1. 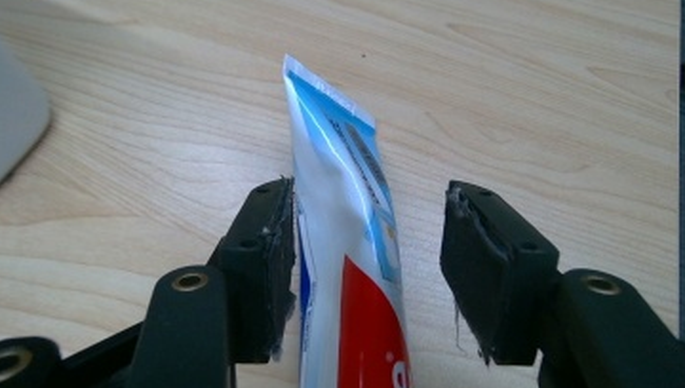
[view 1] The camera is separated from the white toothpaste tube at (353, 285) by 10.0 cm.
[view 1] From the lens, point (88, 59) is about 20.4 cm away.
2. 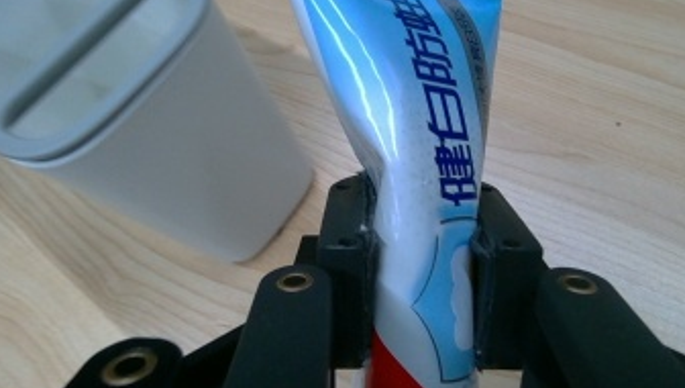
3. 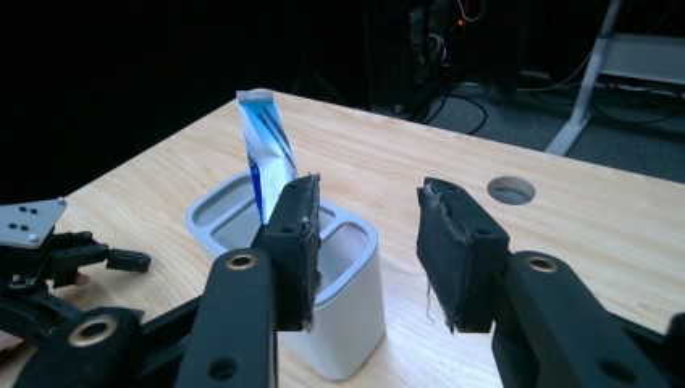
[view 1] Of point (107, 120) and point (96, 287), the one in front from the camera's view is point (96, 287).
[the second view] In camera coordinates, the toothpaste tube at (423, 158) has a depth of 8.0 cm.
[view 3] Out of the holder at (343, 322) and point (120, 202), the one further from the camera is point (120, 202).
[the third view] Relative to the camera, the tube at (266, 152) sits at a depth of 23.7 cm.
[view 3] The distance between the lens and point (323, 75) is 157.7 cm.
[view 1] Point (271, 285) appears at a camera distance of 7.6 cm.
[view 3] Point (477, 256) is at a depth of 7.4 cm.
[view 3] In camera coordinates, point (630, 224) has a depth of 33.4 cm.
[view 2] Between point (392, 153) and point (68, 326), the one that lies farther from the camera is point (68, 326).
